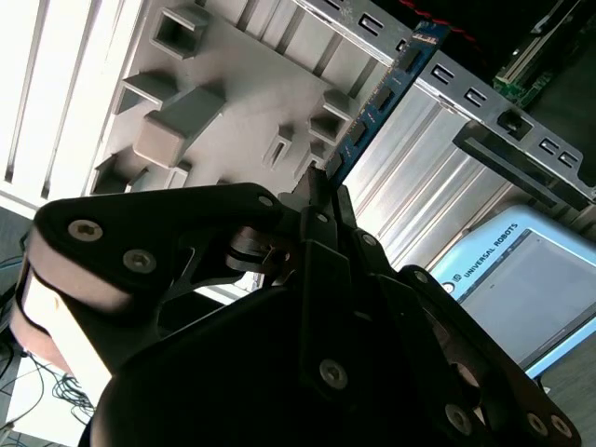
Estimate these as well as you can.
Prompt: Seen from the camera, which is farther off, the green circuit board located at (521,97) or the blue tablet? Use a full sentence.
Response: Of the green circuit board located at (521,97) and the blue tablet, the one sitting further away is the blue tablet.

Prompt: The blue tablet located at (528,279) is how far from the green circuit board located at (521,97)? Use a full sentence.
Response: The vector from the green circuit board located at (521,97) to the blue tablet located at (528,279) has a length of 21.4 cm.

